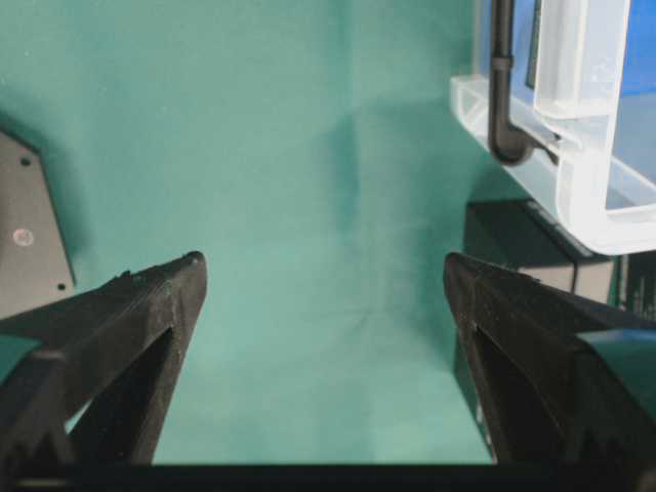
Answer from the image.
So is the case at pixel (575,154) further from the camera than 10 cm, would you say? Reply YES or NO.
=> YES.
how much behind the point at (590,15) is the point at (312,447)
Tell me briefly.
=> 29 cm more distance.
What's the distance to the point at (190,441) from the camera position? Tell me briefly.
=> About 49 cm.
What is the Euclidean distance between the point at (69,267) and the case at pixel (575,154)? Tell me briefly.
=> Around 29 cm, point to point.
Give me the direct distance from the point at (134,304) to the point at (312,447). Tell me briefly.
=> Looks like 41 cm.
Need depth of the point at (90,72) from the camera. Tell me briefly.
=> Estimated at 36 cm.
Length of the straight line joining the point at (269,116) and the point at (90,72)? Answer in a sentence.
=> My estimate is 10 cm.
